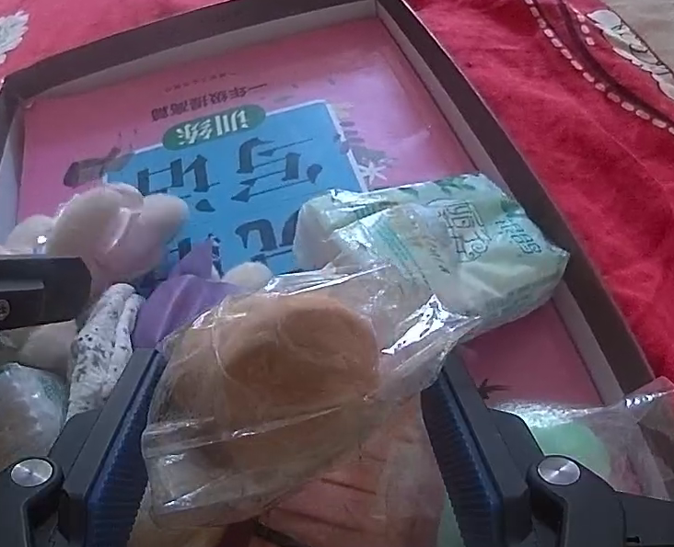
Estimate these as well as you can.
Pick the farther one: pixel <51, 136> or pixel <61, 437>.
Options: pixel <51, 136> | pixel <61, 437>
pixel <51, 136>

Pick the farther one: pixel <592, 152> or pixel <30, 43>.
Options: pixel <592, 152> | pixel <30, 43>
pixel <30, 43>

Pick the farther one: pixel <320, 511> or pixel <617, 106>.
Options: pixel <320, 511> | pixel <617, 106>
pixel <617, 106>

